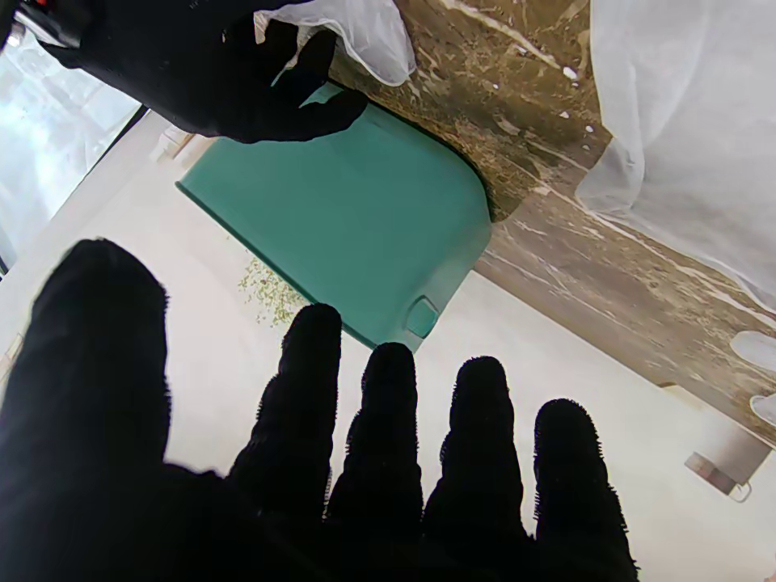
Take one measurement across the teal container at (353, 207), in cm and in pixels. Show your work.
Physical size ≈ 14.2 cm
Edge pixels: (285, 280), (410, 126)
Size in pixels = √((410 - 285)² + (280 - 126)²) = 198 px
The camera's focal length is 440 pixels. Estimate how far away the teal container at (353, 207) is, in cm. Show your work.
Distance = focal length × physical size / size in pixels = 440 × 14.2 / 198 = 31.6 cm
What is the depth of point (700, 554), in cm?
46.0
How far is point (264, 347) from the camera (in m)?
0.763
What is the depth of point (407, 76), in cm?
26.3
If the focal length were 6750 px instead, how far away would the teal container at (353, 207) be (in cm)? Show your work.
Distance = focal length × physical size / size in pixels = 6750 × 14.2 / 198 = 484.1 cm
